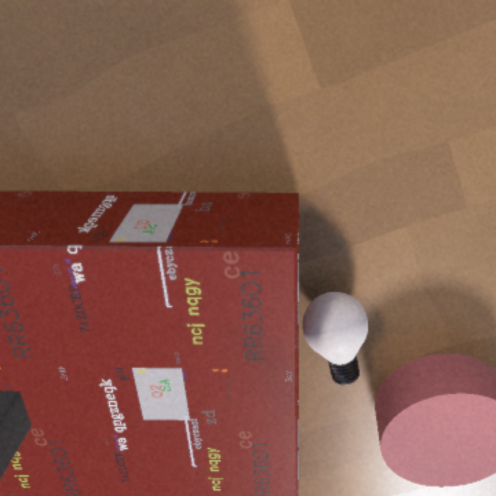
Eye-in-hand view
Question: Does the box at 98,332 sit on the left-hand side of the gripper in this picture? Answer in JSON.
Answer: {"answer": true}

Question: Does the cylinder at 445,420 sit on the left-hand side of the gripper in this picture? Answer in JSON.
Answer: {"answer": false}

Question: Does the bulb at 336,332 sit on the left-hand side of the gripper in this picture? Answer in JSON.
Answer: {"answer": false}

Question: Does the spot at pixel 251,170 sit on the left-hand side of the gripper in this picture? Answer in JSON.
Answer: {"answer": true}

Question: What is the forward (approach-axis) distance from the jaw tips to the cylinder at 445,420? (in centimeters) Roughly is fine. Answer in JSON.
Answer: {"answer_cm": 8}

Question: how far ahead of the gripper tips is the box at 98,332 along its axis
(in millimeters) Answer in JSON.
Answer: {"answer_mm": 65}

